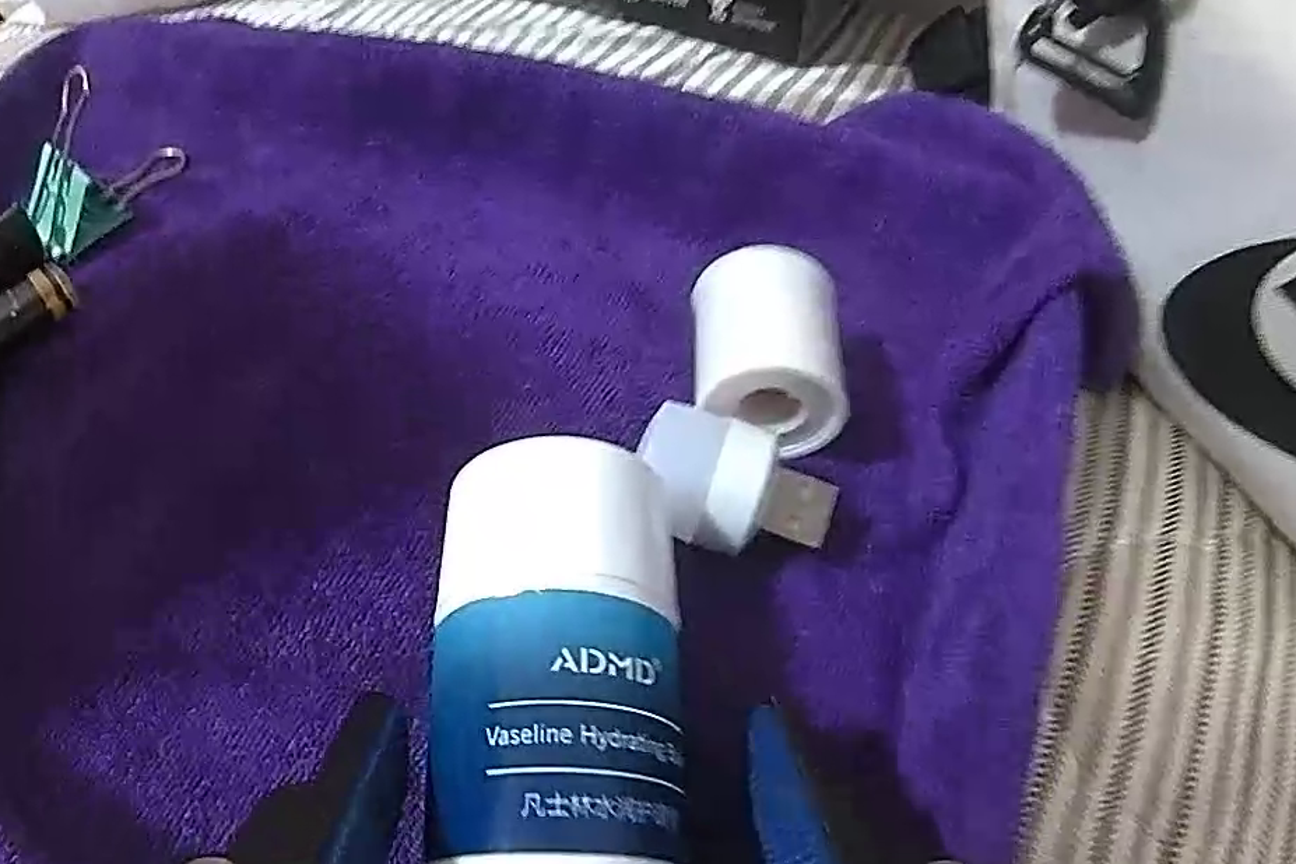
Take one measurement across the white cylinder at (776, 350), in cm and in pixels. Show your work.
Actual size: about 2.7 cm
Edge pixels: (695, 353), (840, 349)
Apparent size = sqrt((840 - 695)^2 + (353 - 349)^2) = 145 px
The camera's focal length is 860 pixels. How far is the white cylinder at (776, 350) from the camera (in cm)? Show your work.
Distance from the camera = focal length * actual size / apparent size = 860 * 2.7 / 145 = 16.0 cm
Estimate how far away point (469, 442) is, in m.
0.172
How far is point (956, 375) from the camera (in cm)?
16.2
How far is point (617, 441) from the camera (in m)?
0.171
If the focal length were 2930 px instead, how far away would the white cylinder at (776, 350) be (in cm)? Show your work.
Distance from the camera = focal length * actual size / apparent size = 2930 * 2.7 / 145 = 54.6 cm
